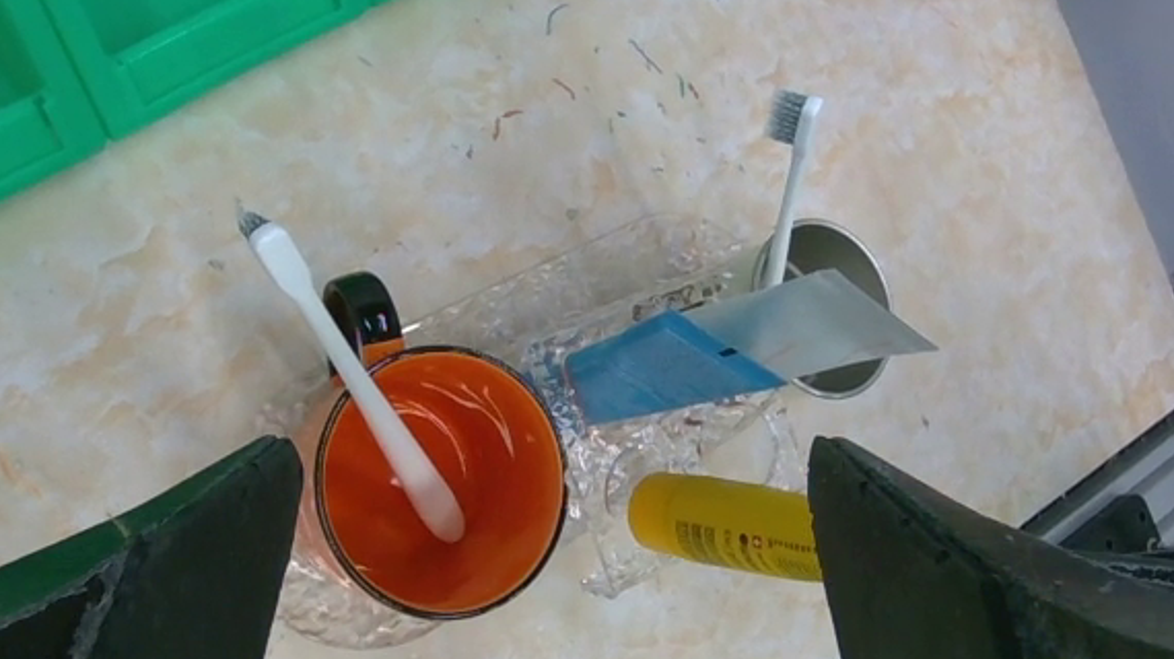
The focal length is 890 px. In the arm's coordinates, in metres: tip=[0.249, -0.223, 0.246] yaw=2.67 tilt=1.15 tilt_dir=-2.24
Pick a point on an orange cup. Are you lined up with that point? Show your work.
Orange cup: at (466, 400)
Spot straight below the gripper: (344, 509)
Offset right in the image ≈ 0.040 m
Offset up in the image ≈ 0.040 m
Image right, in the arm's axes = (cos(yaw), sin(yaw)) = (cos(2.67), sin(2.67)) = (-0.891, 0.454)
Image up, in the arm's axes = (-sin(yaw), cos(yaw)) = (-0.454, -0.891)
Move = offset right × image right + offset up × image up = 0.040 × (-0.891, 0.454) + 0.040 × (-0.454, -0.891) = (-0.054, -0.017) m
Target = tip + move = (0.249, -0.223) + (-0.054, -0.017) = (0.195, -0.240) m
Length of the move = √((-0.054)² + (-0.017)²) = 0.057 m
Lined up (within 0.02 m)? 0.057 ≥ 0.02, so no
